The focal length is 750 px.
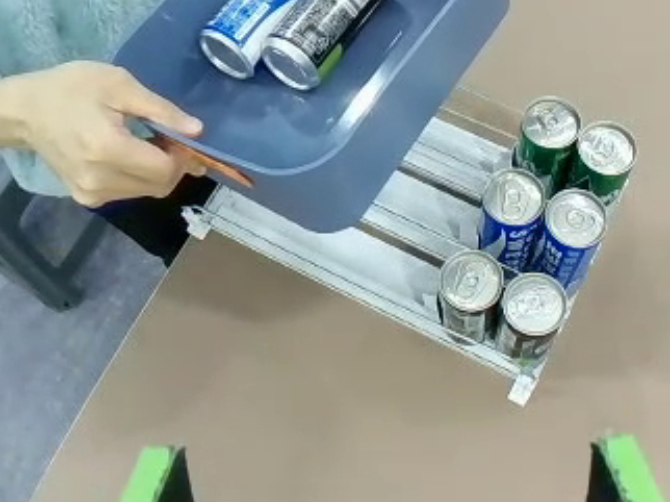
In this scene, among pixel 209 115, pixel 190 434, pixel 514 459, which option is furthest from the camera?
pixel 190 434

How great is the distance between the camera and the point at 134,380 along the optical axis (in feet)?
2.370

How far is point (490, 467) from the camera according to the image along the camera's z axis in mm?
648

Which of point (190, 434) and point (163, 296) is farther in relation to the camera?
point (163, 296)

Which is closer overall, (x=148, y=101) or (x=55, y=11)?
(x=148, y=101)

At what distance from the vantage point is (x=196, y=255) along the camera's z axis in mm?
759

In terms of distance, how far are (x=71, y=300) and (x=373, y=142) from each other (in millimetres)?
1426

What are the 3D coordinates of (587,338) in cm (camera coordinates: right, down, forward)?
(23.7, 8.4, 67.6)

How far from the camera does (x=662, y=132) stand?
74.3cm

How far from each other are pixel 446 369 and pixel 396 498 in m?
0.128

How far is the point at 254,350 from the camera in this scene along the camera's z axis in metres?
0.717

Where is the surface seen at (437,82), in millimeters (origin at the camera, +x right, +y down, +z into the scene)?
(72, -118, 513)

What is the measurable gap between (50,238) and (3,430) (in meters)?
0.487

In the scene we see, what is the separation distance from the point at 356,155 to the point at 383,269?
0.896 ft

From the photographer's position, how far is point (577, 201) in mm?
577

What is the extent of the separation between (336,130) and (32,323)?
4.750 feet

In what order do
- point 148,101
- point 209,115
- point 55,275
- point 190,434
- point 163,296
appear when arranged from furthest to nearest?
point 55,275
point 163,296
point 190,434
point 209,115
point 148,101

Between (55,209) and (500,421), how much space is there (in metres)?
1.469

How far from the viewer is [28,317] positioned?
5.746 ft

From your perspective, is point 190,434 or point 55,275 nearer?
point 190,434

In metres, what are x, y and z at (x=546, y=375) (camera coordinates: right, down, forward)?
(0.195, 0.117, 0.671)

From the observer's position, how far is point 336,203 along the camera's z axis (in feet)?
1.596

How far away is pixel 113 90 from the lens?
45.3 centimetres
